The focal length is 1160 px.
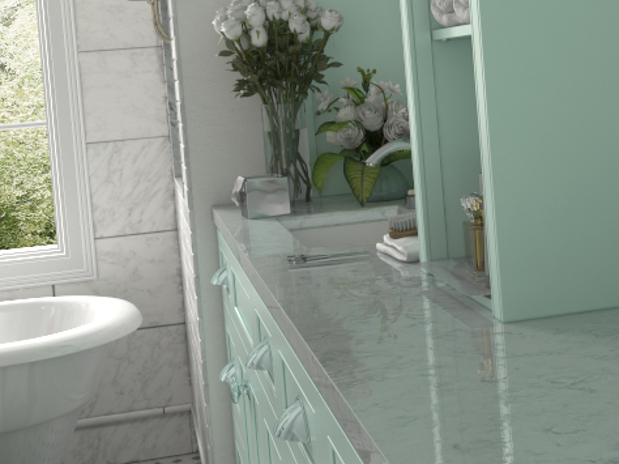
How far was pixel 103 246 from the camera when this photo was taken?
4.81 meters

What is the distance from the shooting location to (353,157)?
11.4ft

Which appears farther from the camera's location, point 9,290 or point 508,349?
point 9,290

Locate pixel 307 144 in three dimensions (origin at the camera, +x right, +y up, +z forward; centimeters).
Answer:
(-1, 26, 341)

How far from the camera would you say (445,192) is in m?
2.15

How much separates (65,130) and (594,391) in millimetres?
3675

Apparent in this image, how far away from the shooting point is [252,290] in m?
2.58

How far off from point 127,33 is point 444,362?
11.3 ft

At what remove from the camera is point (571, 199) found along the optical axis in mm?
1720

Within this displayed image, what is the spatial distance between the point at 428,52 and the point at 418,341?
0.66 meters

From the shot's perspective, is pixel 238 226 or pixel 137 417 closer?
pixel 238 226

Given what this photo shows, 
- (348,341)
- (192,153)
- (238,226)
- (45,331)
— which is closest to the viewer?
(348,341)

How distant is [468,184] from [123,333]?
207cm

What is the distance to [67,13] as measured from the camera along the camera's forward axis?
467 cm

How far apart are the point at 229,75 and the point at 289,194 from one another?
474mm

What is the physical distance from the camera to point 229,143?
3.63 m

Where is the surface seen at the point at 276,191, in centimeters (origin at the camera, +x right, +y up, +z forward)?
(-9, 11, 324)

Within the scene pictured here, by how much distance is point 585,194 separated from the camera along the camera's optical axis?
172 centimetres

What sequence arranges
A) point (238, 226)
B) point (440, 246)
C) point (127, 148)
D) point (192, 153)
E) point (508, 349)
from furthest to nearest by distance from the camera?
point (127, 148), point (192, 153), point (238, 226), point (440, 246), point (508, 349)

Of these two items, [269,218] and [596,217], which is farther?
[269,218]

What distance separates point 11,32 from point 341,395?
866 centimetres

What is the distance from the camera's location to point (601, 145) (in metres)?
1.72

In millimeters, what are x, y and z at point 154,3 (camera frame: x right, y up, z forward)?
(-523, 773, 3926)
